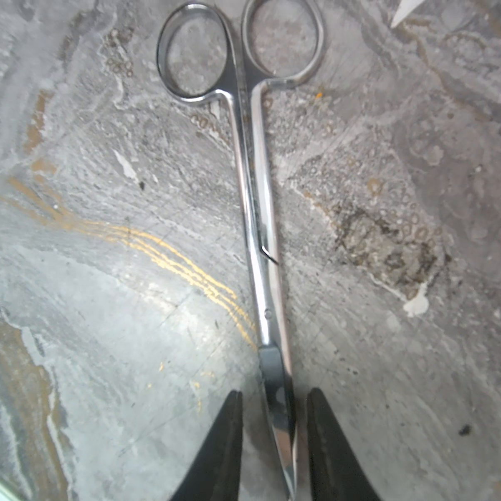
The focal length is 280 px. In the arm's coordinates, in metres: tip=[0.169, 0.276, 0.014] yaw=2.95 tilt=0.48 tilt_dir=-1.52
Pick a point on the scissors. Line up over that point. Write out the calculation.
Scissors: pixel (241, 84)
Where the gripper would land: (271, 399)
Error right in the picture ≈ -0.010 m
Error up in the picture ≈ 0.103 m
Picture right, in the arm's axes = (cos(yaw), sin(yaw)) = (cos(2.95), sin(2.95)) = (-0.982, 0.190)
Picture up, in the arm's axes = (-sin(yaw), cos(yaw)) = (-0.190, -0.982)
Move = error right × picture right + error up × picture up = -0.010 × (-0.982, 0.190) + 0.103 × (-0.190, -0.982) = (-0.010, -0.103) m
New position = tip + move = (0.169, 0.276) + (-0.010, -0.103) = (0.159, 0.173) m
Length of the move = √((-0.010)² + (-0.103)²) = 0.103 m
Lined up before moving (within 0.02 m)? 0.103 ≥ 0.02, so no
